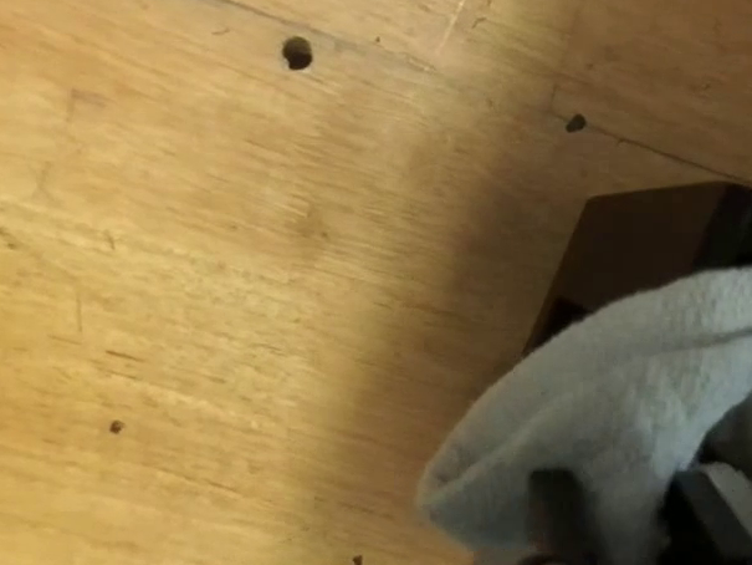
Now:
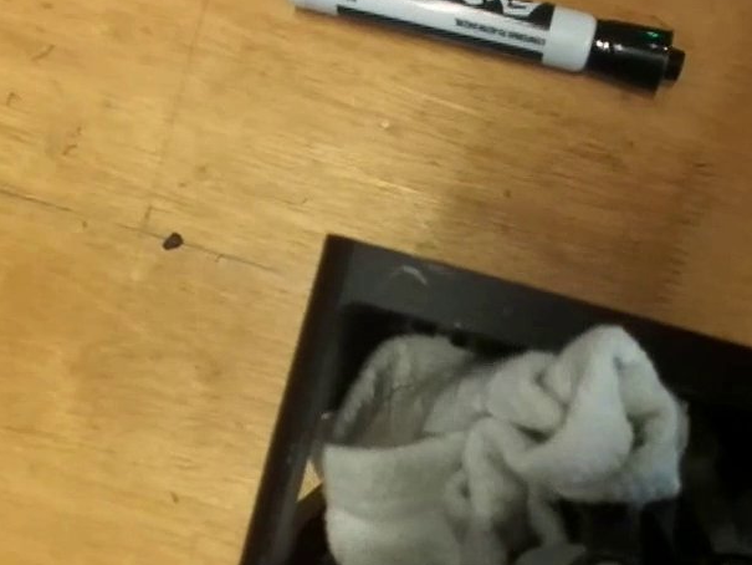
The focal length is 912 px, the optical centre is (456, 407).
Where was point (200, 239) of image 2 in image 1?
[603, 122]
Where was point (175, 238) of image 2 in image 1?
[578, 120]
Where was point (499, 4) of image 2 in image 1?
out of view
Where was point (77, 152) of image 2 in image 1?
[486, 26]
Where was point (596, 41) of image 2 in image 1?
out of view
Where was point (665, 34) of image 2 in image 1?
out of view
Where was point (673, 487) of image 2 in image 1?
on the gripper
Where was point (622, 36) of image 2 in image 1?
out of view
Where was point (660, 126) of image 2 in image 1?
out of view
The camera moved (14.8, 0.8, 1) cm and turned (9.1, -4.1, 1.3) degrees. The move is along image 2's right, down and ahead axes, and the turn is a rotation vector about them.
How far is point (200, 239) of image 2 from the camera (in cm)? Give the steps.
In image 1: (603, 122)
Lens distortion: small
Corrected for the turn = (603, 122) rotated by (-9.1, 4.1, -1.3) degrees = (660, 268)
Shift in x = 660 - 200 = 460 px
Pixels from centre = 660 - 456 = 204 px
Depth = (focal length * move right - pixels from centre * move ahead) / shift = (912 * 14.8 - 204 * 1) / 460 = (13497.6 - 204) / 460 = 13293.6 / 460 = 28.9 cm
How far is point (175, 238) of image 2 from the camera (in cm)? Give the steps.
In image 1: (578, 120)
Lens distortion: small
Corrected for the turn = (578, 120) rotated by (-9.1, 4.1, -1.3) degrees = (635, 267)
Shift in x = 635 - 175 = 460 px
Pixels from centre = 635 - 456 = 179 px
Depth = (focal length * move right - pixels from centre * move ahead) / shift = (912 * 14.8 - 179 * 1) / 460 = (13497.6 - 179) / 460 = 13318.6 / 460 = 29.0 cm
